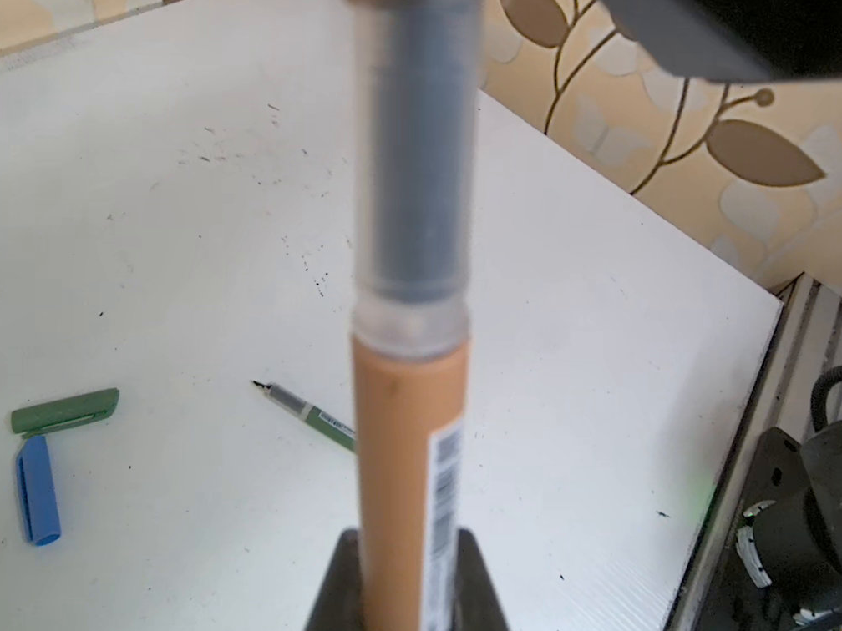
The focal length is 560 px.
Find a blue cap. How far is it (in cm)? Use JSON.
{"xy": [38, 504], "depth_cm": 31.4}
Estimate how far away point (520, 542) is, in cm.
36.7
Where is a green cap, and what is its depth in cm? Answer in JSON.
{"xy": [78, 410], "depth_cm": 34.8}
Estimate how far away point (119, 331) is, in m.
0.395
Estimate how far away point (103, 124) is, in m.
0.510
